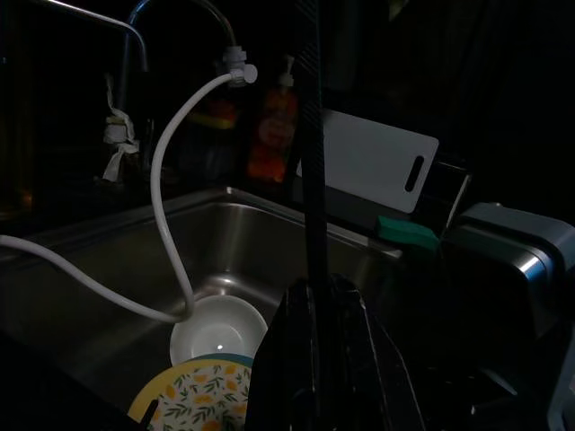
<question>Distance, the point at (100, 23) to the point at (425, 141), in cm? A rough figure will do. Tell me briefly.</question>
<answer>Straight line: 70 cm.</answer>
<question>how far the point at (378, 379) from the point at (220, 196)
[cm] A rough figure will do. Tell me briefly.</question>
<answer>Looks like 71 cm.</answer>
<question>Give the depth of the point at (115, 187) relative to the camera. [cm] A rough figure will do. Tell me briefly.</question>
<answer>56 cm, roughly.</answer>
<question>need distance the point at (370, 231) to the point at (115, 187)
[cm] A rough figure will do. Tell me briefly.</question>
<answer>Somewhere around 47 cm.</answer>
